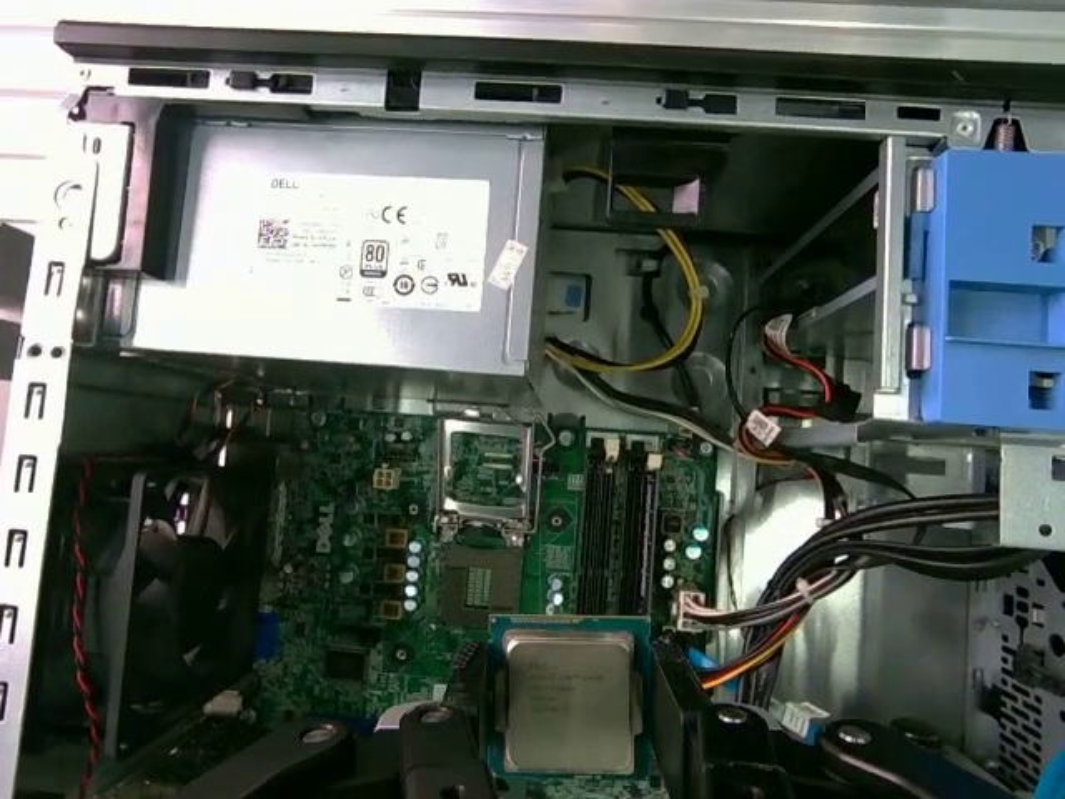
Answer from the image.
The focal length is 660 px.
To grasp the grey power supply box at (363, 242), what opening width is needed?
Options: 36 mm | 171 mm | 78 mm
78 mm
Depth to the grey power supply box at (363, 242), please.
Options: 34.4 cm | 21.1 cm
21.1 cm
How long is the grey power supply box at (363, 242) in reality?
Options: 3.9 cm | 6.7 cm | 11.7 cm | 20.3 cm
11.7 cm
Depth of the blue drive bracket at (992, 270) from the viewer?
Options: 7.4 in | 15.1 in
7.4 in
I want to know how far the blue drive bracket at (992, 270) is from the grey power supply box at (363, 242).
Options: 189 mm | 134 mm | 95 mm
189 mm
